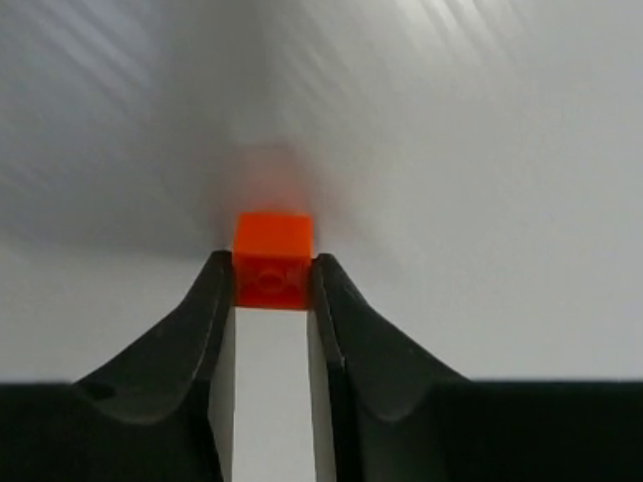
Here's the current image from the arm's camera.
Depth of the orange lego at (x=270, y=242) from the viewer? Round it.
Looks like 0.14 metres.
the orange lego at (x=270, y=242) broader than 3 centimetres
No.
